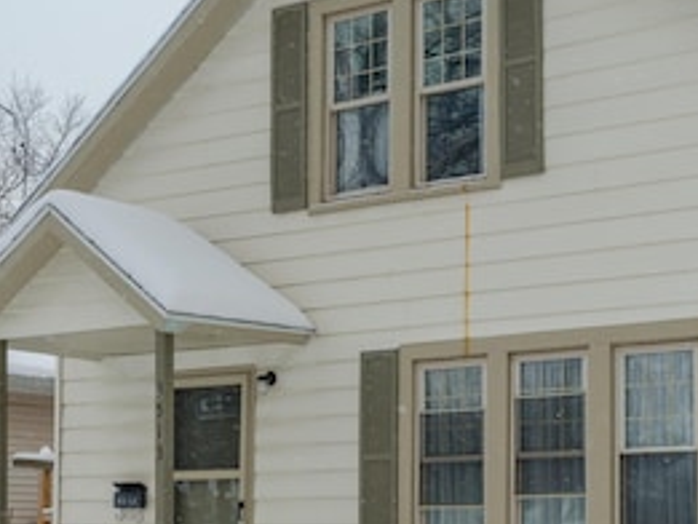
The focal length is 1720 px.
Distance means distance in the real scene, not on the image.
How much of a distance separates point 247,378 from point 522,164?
2762 mm

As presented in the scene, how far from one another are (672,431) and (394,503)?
2.14 m

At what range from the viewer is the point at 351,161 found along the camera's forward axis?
489 inches

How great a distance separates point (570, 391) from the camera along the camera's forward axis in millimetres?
10966

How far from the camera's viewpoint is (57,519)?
45.3ft

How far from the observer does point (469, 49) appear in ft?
38.8

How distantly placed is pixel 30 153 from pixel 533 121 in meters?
37.7

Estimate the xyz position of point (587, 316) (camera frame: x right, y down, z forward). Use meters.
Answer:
(1.51, 0.35, 10.83)

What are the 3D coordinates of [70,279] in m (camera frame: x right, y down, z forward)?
(-1.89, 0.12, 11.98)

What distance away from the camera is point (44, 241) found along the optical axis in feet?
39.0

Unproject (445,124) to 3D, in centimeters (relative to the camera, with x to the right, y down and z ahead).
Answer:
(67, -96, 1192)

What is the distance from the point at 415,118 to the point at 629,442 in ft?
9.40

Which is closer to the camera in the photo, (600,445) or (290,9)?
(600,445)

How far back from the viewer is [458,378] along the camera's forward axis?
37.9ft

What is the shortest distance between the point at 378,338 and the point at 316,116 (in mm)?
1771

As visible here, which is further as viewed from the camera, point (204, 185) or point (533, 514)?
point (204, 185)

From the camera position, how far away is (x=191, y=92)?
44.1 ft

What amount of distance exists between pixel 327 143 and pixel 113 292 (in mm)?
1948

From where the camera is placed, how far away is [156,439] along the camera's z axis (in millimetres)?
11865

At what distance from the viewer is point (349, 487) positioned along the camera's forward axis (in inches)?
470
